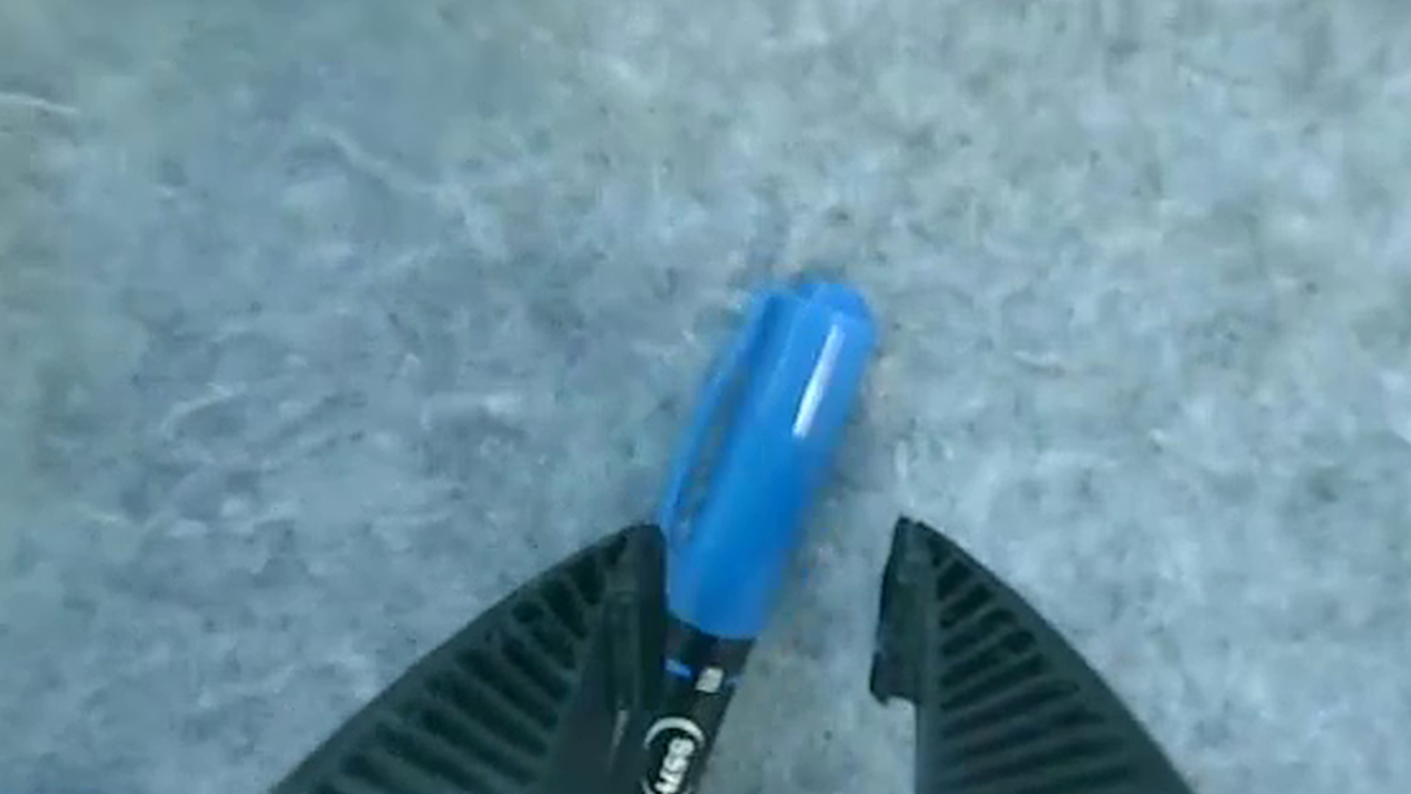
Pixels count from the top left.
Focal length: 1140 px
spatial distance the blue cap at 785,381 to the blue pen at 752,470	0.011 metres
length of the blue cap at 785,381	0.042 metres
